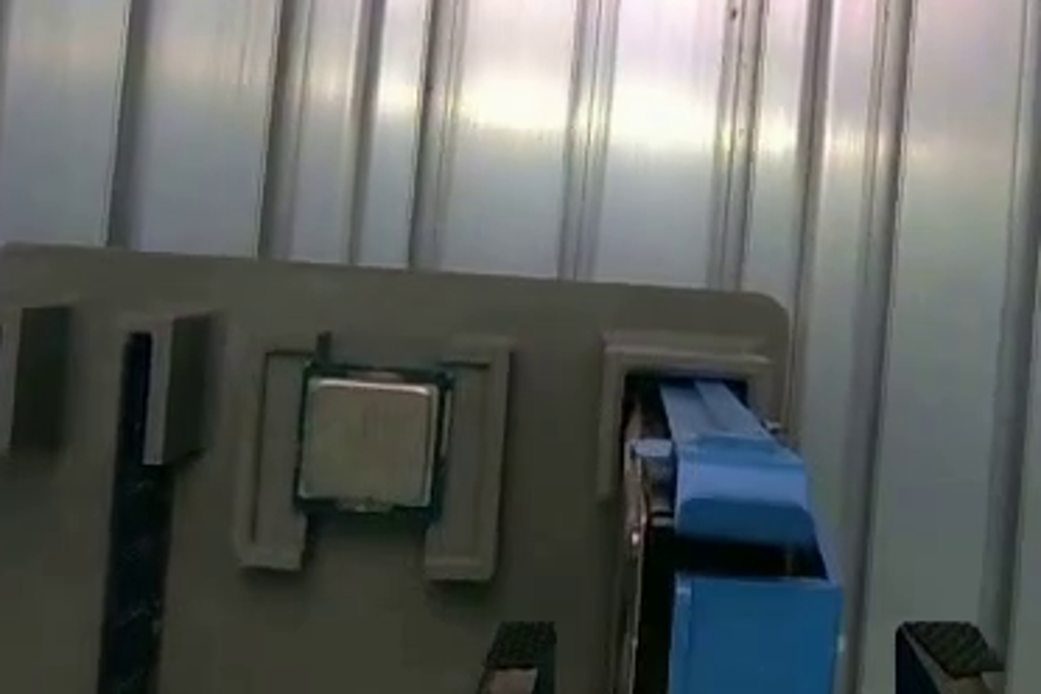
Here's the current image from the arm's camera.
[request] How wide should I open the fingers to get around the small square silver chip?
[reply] Roughly 3.2 centimetres
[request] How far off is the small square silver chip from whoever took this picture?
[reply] Roughly 27.2 centimetres
